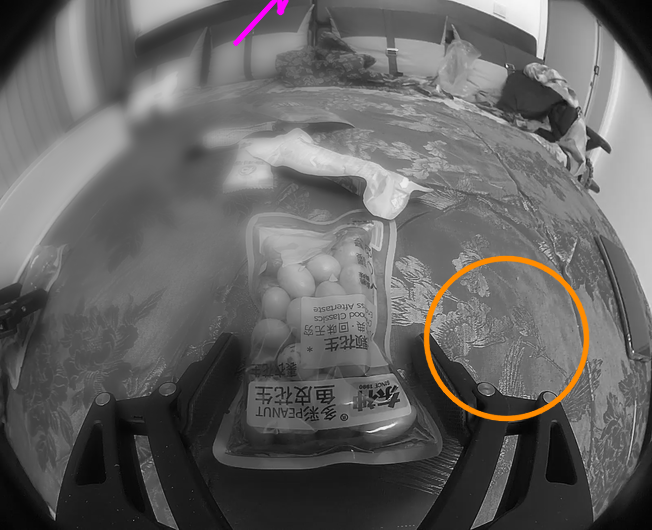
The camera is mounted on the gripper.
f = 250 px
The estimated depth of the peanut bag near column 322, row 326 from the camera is 9.7 cm.
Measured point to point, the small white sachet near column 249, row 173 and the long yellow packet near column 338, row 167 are 7.6 cm apart.
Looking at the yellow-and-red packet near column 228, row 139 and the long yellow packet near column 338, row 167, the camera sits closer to the long yellow packet.
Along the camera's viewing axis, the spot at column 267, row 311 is 10.7 cm out.
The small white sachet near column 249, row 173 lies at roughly 19.6 cm from the camera.
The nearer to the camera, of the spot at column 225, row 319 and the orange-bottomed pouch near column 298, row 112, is the spot at column 225, row 319.
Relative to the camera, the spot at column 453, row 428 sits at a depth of 6.3 cm.
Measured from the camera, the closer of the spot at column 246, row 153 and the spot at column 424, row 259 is the spot at column 424, row 259.
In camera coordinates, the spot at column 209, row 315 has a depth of 12.9 cm.
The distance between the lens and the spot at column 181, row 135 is 31.8 cm.
